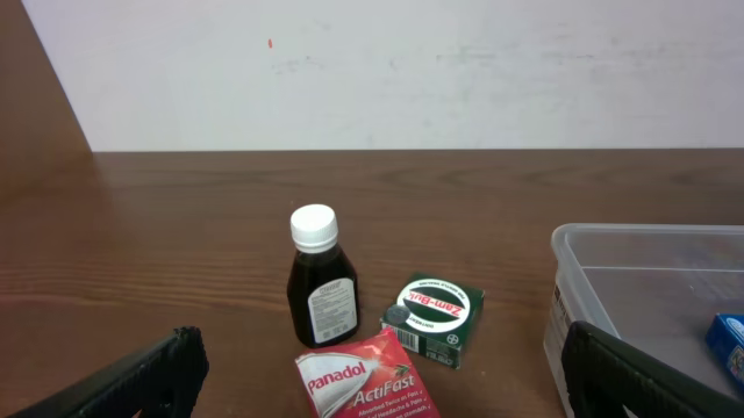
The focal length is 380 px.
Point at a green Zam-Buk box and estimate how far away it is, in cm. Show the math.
Position in the image: (433, 315)
Opposite edges: (396, 302), (472, 330)
Size in pixels = sqrt((472 - 396)^2 + (330 - 302)^2) = 81 px
Physical size: about 6.0 cm
Distance from the camera = focal length * physical size / size in pixels = 380 * 6.0 / 81 = 28.1 cm
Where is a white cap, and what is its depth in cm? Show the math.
Position in the image: (314, 225)
Opposite edges: (314, 204), (314, 252)
Size in pixels = 252 - 204 = 48 px
Physical size: about 3.3 cm
Distance from the camera = focal length * physical size / size in pixels = 380 * 3.3 / 48 = 26.1 cm
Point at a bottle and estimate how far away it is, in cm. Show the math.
Position in the image: (321, 286)
Opposite edges: (290, 277), (355, 274)
Size in pixels = sqrt((355 - 290)^2 + (277 - 274)^2) = 65 px
Physical size: about 4.6 cm
Distance from the camera = focal length * physical size / size in pixels = 380 * 4.6 / 65 = 26.9 cm
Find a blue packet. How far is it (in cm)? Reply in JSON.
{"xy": [724, 338], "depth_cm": 25.7}
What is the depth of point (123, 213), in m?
0.477
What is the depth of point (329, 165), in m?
0.575
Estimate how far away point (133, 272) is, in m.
0.378
